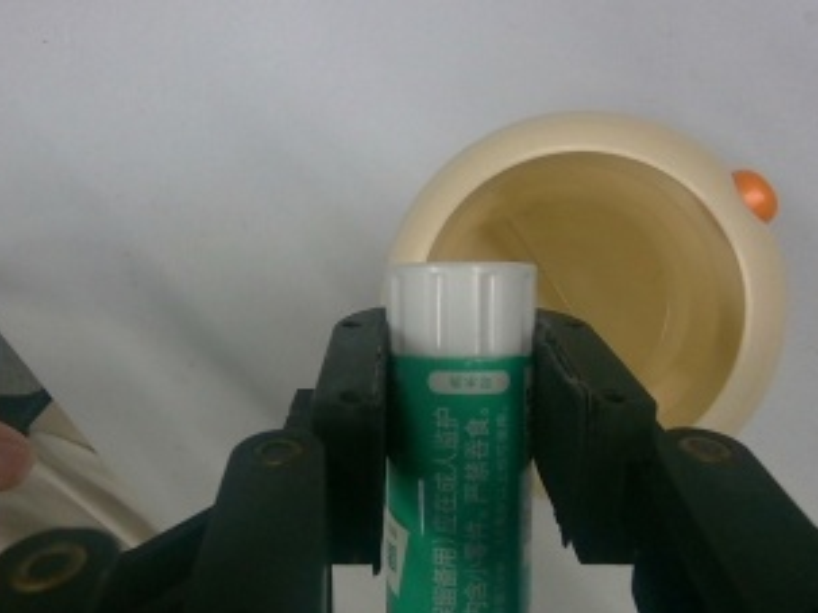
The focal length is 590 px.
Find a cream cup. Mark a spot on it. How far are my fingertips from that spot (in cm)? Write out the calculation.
Where the fingertips would meet: at (452, 368), depth ≈ 11.2 cm
Cream cup: at (589, 271), depth ≈ 23.4 cm
Forward = object depth - fingertip depth = 23.4 - 11.2 = 12.2 cm
Right of the fingertips ≈ 6.5 cm
Down from the fingertips ≈ -3.0 cm
Distance = √(forward² + right² + down²) = √(12.2² + 6.5² + (-3.0)²) = 14.1 cm
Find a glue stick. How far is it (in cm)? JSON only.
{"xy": [457, 446], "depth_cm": 8.9}
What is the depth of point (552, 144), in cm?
14.2
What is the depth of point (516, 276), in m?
0.09
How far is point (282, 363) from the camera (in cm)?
26.7
